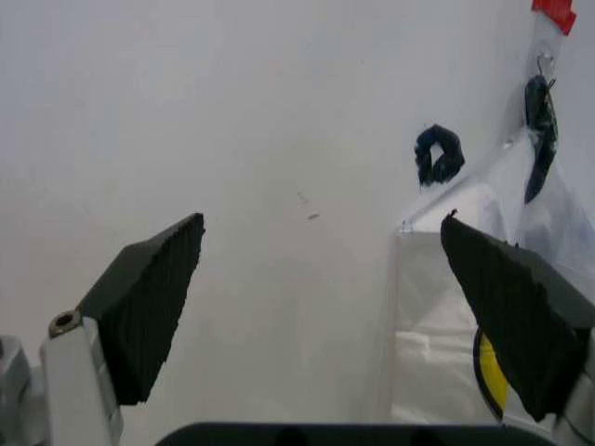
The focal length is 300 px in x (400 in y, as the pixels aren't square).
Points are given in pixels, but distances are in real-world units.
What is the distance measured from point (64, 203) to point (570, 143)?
22.80 inches

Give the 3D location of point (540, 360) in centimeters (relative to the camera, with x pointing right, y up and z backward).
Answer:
(6.3, -2.6, -7.7)

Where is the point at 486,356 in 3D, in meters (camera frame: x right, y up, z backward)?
(0.187, -0.097, -0.297)

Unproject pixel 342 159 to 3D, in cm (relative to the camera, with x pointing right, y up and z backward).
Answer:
(4.8, 5.6, -33.0)

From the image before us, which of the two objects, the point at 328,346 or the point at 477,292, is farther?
the point at 328,346

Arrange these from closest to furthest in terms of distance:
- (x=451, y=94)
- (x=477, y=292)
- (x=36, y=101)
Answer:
(x=477, y=292) → (x=36, y=101) → (x=451, y=94)

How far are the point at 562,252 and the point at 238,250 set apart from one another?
1.273 ft

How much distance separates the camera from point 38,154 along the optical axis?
28.0 centimetres

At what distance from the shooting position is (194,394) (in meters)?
0.335

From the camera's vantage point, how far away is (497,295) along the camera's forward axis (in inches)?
3.63

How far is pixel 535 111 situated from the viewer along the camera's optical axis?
33.6cm

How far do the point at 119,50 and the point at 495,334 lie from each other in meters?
0.335

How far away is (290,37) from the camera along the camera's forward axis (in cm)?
30.5

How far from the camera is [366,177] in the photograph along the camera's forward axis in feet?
1.105

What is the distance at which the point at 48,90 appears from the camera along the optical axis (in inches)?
10.83

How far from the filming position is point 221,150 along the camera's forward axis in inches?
12.12

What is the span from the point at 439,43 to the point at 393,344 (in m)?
0.261

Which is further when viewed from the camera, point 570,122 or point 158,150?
point 570,122

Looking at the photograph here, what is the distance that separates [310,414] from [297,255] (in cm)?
14.9

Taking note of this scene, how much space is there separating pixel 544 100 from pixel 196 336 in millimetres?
438

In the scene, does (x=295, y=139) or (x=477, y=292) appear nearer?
(x=477, y=292)

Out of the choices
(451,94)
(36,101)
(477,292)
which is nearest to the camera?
(477,292)

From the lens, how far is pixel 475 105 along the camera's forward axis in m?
0.347
